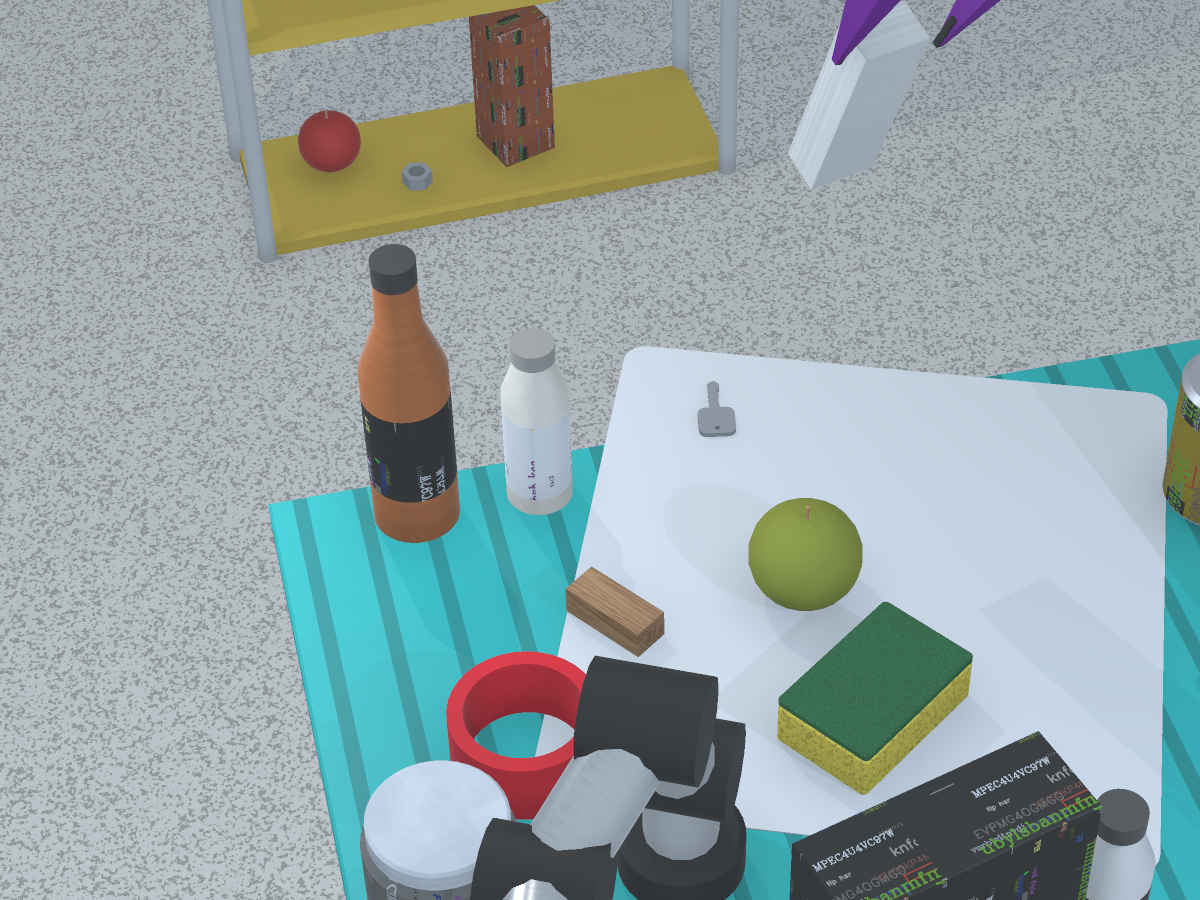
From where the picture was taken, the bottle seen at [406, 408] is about one hundred seventy-six centimetres away.
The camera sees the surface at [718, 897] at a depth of one hundred sixty-three centimetres.
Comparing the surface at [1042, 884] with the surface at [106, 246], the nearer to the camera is the surface at [1042, 884].
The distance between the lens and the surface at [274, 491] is two hundred ninety-four centimetres.
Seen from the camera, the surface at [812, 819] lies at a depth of one hundred sixty-eight centimetres.
